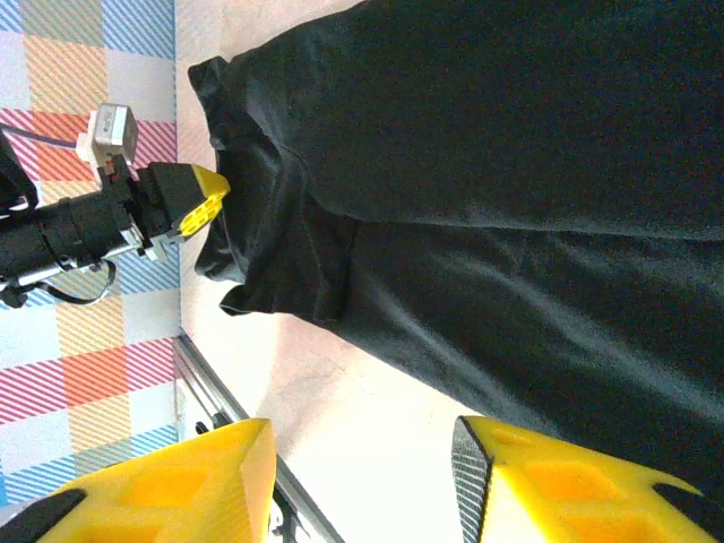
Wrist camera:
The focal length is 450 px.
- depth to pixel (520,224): 19.4 centimetres.
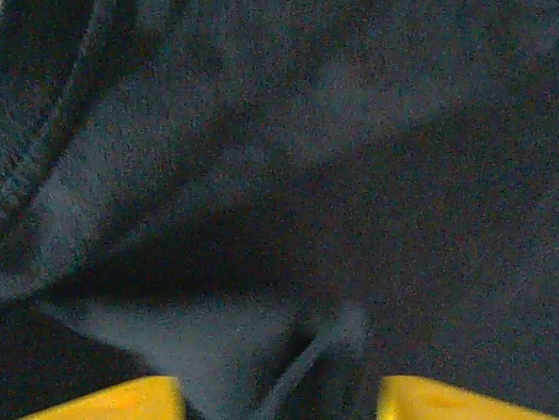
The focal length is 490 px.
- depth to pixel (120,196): 13.9 centimetres.
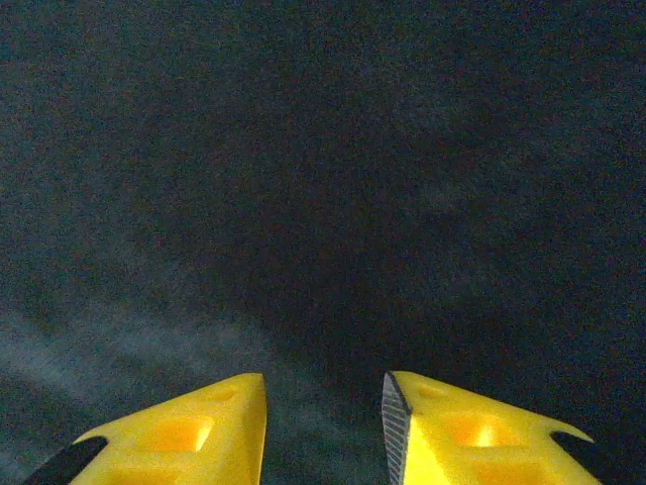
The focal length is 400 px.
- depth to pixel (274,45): 11.4 centimetres.
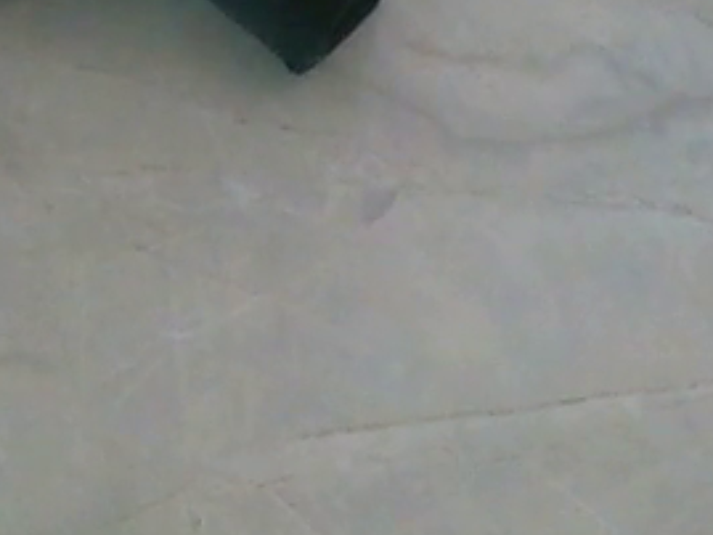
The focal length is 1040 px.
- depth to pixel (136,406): 17.3 centimetres.
